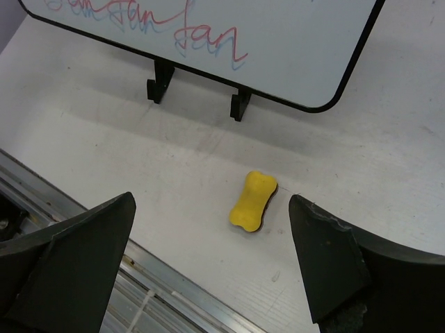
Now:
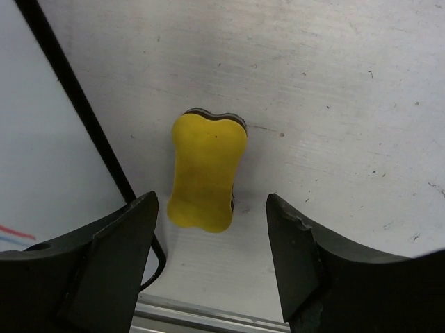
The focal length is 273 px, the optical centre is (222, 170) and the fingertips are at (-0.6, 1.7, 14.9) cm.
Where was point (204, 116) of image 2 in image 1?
[261, 173]
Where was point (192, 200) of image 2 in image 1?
[243, 209]
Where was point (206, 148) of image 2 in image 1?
[257, 186]
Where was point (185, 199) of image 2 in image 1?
[240, 208]
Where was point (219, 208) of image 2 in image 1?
[255, 217]
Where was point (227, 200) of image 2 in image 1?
[260, 213]
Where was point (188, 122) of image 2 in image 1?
[253, 173]
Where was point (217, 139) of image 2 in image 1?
[263, 182]
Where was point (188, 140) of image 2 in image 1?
[251, 180]
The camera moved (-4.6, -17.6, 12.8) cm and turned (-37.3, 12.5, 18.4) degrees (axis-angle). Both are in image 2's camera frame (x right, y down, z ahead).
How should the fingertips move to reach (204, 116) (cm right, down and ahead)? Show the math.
Match in image 1: (261, 173)
Lens distortion: small
Without the rotation = (261, 173) rotated by (37.3, -12.5, -18.4) degrees = (166, -36)
Disparity in y = -36 - 116 = -152 px
Pixels from centre = -36 - 170 = -206 px
Depth = (focal length * move down - pixels from centre * move ahead) / disparity = (273 * (-17.6) - (-206) * 12.8) / (-152) = (-4804.8 - (-2636.8)) / (-152) = -2168 / (-152) = 14.3 cm
Right of the camera = (x - centre x) * depth / focal length = (204 - 222) * 14.3 / 273 = -0.9 cm
Down from the camera = (y - centre y) * depth / focal length = (116 - 170) * 14.3 / 273 = -2.8 cm
From the fingertips = (right, down, depth) - fingertips = (-0.9, -2.8, 14.3) - (-0.6, 1.7, 14.9) = (-0.3, -4.5, -0.6) cm
Between the fingers? no
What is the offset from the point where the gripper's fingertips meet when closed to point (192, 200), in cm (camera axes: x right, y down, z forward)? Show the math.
Match in image 1: (243, 209)
Lens distortion: small
Without the rotation = (243, 209) rotated by (37.3, -12.5, -18.4) degrees = (161, 20)
Disparity in y = 20 - 200 = -180 px
Pixels from centre = 20 - 170 = -150 px
Depth = (focal length * move down - pixels from centre * move ahead) / disparity = (273 * (-17.6) - (-150) * 12.8) / (-180) = (-4804.8 - (-1920)) / (-180) = -2884.8 / (-180) = 16.0 cm
Right of the camera = (x - centre x) * depth / focal length = (192 - 222) * 16.0 / 273 = -1.8 cm
Down from the camera = (y - centre y) * depth / focal length = (200 - 170) * 16.0 / 273 = 1.8 cm
From the fingertips = (right, down, depth) - fingertips = (-1.8, 1.8, 16.0) - (-0.6, 1.7, 14.9) = (-1.2, 0.1, 1.1) cm
Between the fingers? maybe
